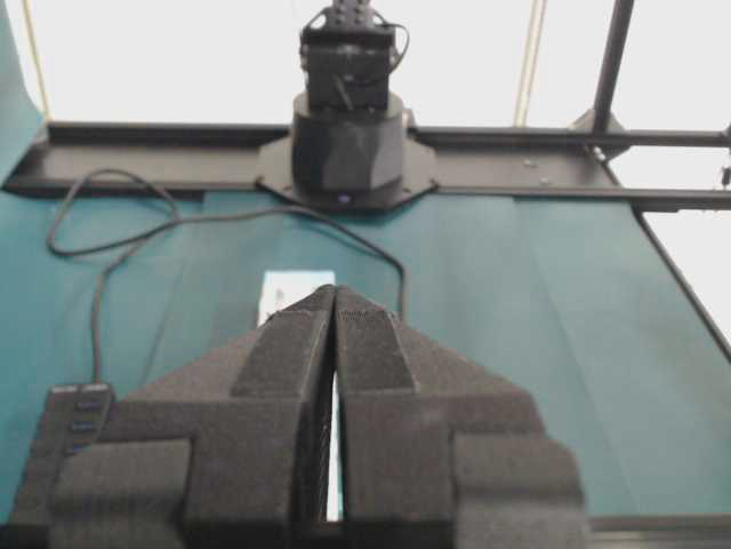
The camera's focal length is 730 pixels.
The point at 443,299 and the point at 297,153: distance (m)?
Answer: around 0.259 meters
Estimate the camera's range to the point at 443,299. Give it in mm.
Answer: around 648 millimeters
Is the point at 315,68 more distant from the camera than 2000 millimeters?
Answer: no
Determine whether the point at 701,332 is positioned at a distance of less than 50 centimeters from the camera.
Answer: no
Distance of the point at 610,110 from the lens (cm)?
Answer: around 94.2 centimeters
